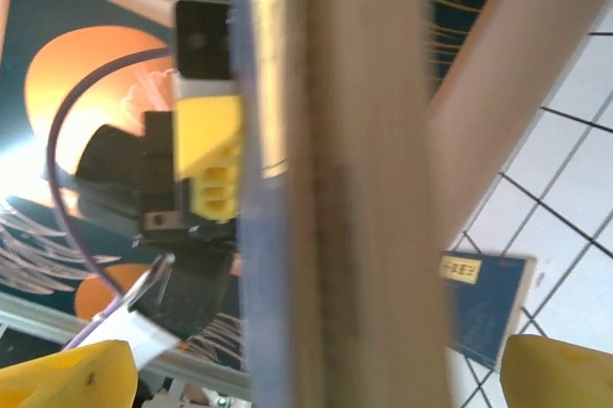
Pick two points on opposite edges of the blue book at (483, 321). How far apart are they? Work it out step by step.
True size ≈ 13.2 cm
Endpoints: (480, 363), (488, 254)
Apparent size = √((488 - 480)² + (363 - 254)²) = 109 px
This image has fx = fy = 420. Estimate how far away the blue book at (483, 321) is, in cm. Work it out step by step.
Distance = focal length · true size / apparent size = 420 · 13.2 / 109 = 50.9 cm
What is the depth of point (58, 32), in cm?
59.9
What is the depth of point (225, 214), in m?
0.192
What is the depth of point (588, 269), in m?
0.395
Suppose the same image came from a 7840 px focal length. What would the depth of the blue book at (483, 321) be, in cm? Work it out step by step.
Distance = focal length · true size / apparent size = 7840 · 13.2 / 109 = 949.4 cm
